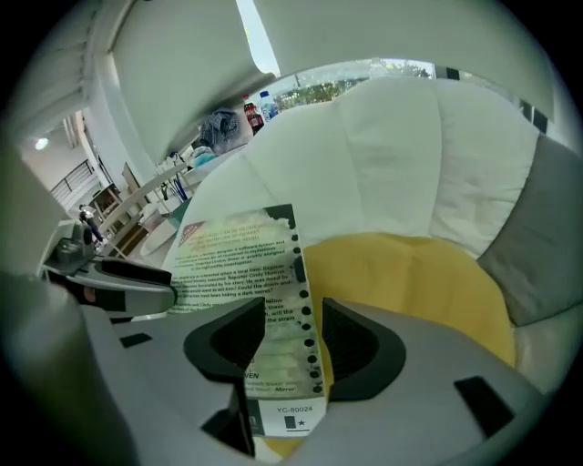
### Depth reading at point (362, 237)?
225 mm.

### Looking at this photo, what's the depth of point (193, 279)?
132 mm.

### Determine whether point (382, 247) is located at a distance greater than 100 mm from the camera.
Yes.

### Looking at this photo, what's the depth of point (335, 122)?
238 mm.

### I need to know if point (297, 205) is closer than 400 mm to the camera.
Yes.

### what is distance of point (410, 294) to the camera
140 mm.

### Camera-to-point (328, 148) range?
249 mm.

